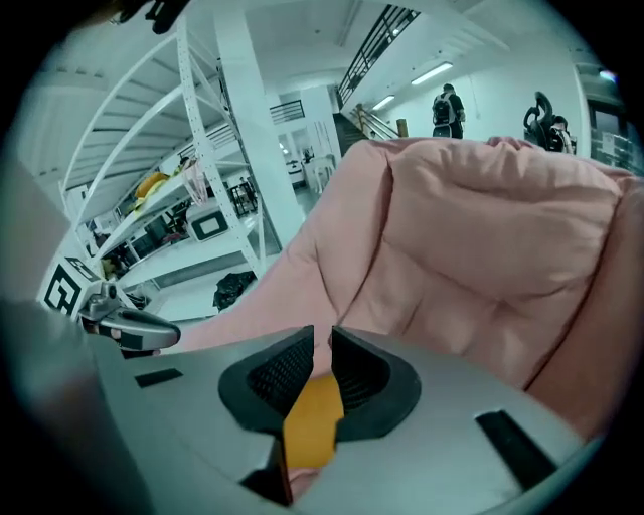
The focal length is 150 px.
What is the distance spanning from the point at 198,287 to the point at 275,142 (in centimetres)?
144.6

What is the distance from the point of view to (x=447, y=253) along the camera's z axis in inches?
7.12

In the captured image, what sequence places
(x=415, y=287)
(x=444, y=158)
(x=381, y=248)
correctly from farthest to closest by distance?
(x=381, y=248), (x=415, y=287), (x=444, y=158)

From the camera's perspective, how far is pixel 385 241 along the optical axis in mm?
280

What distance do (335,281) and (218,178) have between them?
664 mm

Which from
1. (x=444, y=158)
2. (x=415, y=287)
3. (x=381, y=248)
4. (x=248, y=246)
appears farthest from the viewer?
(x=248, y=246)

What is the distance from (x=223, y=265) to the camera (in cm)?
129.8

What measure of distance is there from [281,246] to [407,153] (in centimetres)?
111.9

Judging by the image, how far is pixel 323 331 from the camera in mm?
333

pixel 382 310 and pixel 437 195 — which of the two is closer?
pixel 437 195

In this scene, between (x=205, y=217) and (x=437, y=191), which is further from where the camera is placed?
(x=205, y=217)

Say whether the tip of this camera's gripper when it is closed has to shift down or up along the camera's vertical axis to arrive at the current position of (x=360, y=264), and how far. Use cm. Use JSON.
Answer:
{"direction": "up", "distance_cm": 3.4}

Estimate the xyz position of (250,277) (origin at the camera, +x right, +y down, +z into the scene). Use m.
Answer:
(-0.536, 0.169, 1.074)

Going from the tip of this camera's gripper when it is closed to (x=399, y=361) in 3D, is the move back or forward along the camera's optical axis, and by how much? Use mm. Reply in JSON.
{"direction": "back", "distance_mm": 48}

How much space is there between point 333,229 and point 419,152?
20.8cm

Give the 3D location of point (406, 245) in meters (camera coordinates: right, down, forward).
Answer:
(0.146, -0.015, 0.243)

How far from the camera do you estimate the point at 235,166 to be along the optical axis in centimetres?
81.7

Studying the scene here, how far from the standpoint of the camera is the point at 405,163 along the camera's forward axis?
218 millimetres

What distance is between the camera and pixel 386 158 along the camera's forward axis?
267 mm

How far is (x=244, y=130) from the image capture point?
76.7 centimetres

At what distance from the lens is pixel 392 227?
10.36 inches

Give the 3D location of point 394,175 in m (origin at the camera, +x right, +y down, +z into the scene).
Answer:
(0.135, -0.146, 0.245)

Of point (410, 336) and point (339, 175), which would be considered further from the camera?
point (339, 175)

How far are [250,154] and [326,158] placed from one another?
2295 millimetres

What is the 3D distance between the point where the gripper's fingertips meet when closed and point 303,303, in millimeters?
219

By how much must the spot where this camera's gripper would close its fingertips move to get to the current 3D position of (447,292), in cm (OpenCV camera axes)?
(19.4, 0.3, 7.8)

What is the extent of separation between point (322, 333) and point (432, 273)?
0.26 metres
